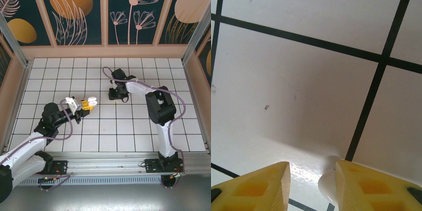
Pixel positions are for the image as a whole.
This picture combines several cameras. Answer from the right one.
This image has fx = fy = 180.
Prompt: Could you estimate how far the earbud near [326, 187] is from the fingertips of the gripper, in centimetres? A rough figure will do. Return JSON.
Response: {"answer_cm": 2}

